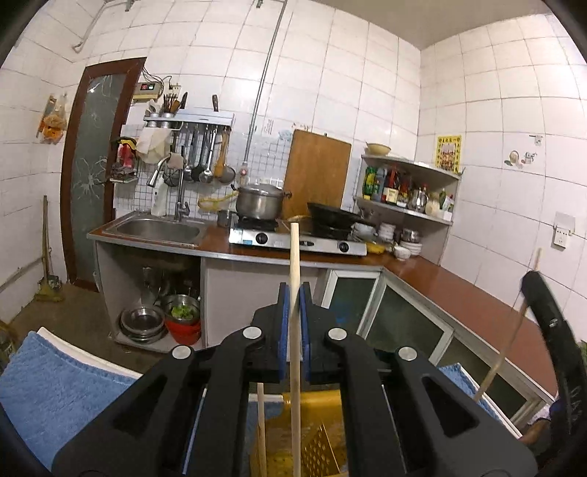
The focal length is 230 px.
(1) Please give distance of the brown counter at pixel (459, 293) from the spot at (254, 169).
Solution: They're about 4.6 feet apart.
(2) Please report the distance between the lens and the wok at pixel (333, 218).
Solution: About 3.9 feet from the camera.
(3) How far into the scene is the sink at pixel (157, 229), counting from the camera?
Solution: 3.3 feet.
